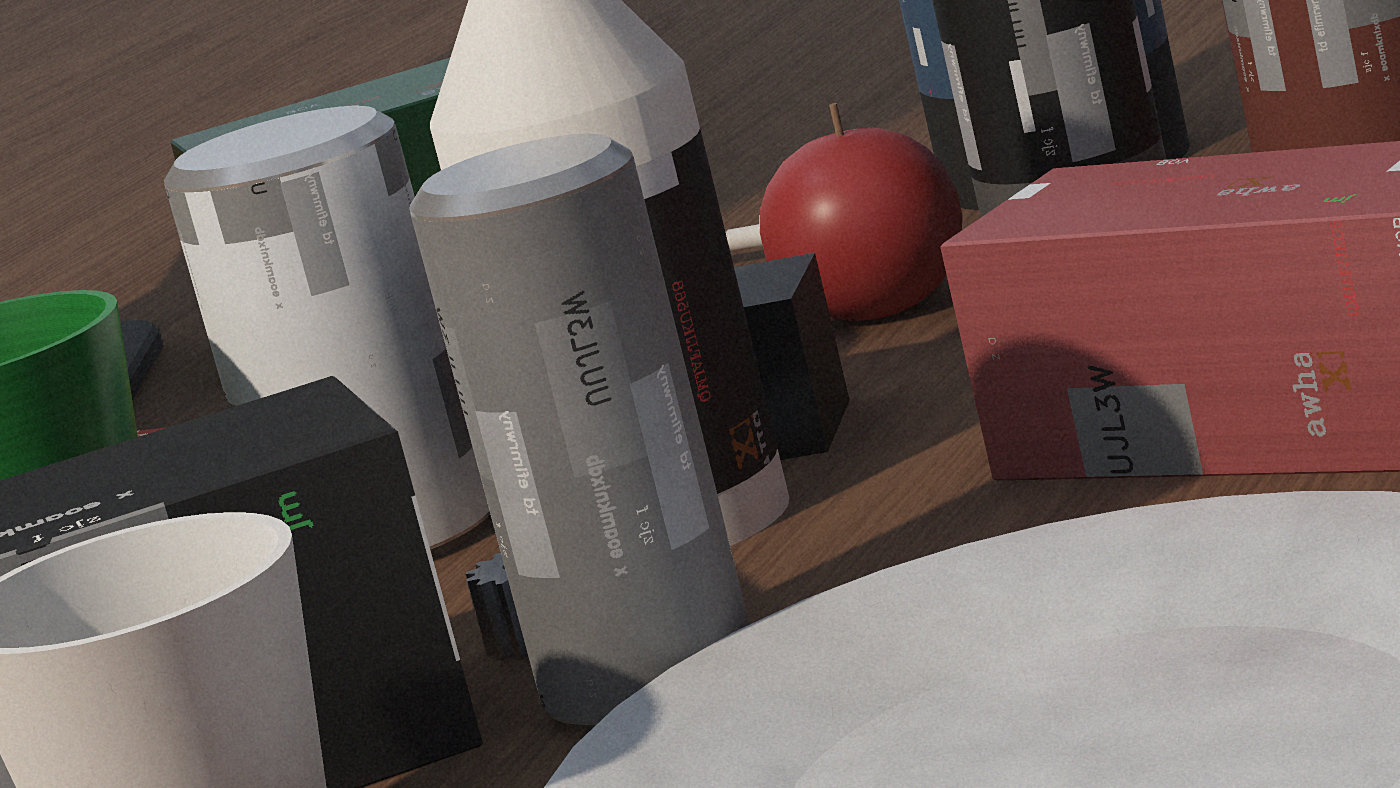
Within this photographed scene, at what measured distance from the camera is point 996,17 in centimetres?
107.6

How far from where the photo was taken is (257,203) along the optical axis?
972mm

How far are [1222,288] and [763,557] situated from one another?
0.140 m

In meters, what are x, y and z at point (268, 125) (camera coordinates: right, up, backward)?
(-0.122, 0.076, -1.020)

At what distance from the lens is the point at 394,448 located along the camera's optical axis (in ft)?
2.748

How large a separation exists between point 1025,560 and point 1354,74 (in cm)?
29.1

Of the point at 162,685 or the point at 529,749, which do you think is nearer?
the point at 162,685

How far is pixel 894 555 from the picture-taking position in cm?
92.0

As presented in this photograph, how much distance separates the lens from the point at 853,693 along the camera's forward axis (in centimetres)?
81.6

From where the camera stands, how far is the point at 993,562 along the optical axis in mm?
856

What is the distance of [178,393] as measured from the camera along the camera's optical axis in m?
1.258

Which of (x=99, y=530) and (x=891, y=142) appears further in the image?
(x=891, y=142)

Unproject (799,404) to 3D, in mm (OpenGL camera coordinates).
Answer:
(28, -3, -1013)

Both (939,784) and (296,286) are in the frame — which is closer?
(939,784)

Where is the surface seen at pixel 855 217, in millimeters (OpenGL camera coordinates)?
(48, 54, -1104)

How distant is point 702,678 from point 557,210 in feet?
0.371

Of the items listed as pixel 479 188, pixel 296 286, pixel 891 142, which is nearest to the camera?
pixel 479 188

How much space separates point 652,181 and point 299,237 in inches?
4.17

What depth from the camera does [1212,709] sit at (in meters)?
0.766

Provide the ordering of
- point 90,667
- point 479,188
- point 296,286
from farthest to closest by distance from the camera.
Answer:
point 296,286 → point 479,188 → point 90,667

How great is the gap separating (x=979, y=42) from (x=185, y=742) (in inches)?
16.96

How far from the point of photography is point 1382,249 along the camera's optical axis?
87.0cm

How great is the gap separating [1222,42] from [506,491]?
25.12 inches
